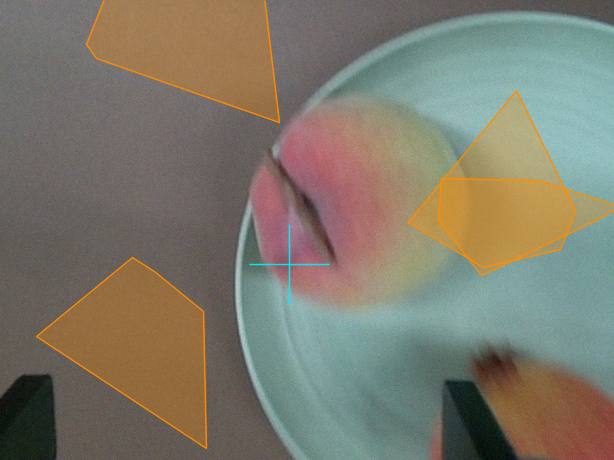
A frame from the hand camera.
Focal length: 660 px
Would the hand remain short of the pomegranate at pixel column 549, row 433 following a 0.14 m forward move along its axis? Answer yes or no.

No

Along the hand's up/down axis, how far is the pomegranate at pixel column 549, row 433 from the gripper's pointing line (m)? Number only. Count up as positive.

-0.047

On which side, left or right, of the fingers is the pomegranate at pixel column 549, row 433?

right

